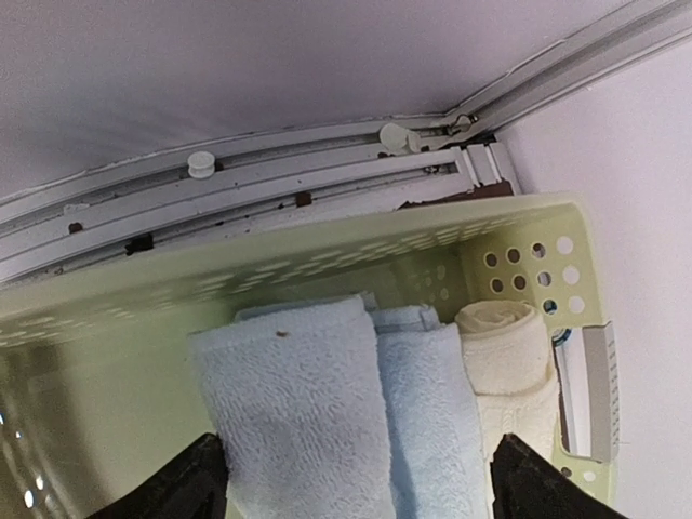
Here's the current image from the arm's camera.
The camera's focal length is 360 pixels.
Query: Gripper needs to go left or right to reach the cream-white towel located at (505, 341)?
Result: right
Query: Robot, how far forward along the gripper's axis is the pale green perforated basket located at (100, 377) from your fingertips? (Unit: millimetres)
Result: approximately 25 mm
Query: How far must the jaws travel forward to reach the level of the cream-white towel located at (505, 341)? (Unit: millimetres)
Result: approximately 56 mm
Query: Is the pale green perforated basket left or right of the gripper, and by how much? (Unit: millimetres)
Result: left 103 mm
